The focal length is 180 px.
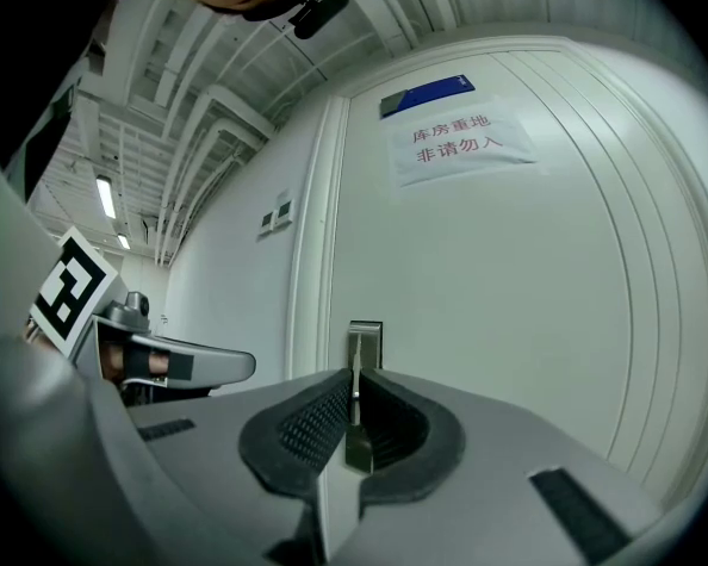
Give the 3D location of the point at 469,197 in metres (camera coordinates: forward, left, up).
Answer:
(0.272, -0.207, 0.156)

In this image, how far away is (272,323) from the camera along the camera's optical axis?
509mm

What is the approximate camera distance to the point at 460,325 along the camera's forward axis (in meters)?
0.252

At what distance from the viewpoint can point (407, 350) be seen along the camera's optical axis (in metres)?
0.290

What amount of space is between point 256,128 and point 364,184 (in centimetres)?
103.8

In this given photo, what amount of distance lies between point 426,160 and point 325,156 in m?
0.330

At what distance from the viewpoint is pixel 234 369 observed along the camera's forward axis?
134 millimetres

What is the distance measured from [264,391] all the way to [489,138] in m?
0.507

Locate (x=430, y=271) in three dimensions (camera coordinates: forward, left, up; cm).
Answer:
(29.4, -13.3, 2.1)

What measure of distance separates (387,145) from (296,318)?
0.496 meters

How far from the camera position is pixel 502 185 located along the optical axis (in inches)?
9.40

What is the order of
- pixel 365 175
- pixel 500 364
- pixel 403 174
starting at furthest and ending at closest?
1. pixel 365 175
2. pixel 403 174
3. pixel 500 364

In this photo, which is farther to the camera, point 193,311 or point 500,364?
point 193,311

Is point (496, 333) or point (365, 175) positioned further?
point (365, 175)

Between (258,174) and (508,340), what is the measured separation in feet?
4.034

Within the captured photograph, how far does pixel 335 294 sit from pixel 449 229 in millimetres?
268

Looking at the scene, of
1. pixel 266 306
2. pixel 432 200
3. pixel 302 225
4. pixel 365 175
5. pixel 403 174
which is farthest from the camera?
pixel 266 306

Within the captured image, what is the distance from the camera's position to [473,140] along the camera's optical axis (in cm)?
27.3

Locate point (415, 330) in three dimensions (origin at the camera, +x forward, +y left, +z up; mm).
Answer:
(290, -104, -81)

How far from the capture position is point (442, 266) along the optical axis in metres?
0.284

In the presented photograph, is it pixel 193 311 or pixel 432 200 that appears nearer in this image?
pixel 432 200

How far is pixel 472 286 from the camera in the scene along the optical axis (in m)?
0.252

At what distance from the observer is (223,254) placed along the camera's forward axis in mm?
900
